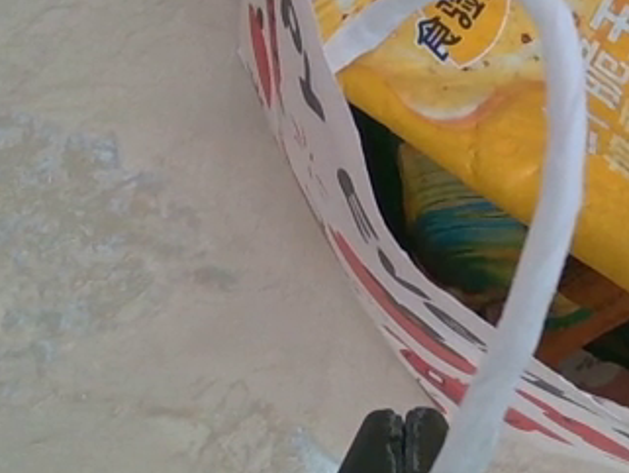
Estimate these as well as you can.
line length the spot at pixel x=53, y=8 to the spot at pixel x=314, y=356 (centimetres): 20.3
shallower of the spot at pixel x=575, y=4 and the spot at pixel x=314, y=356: spot at pixel x=575, y=4
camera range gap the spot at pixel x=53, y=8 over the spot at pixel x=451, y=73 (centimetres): 19.5
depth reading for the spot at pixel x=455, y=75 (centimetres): 16.7
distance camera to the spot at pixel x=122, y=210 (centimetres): 36.1
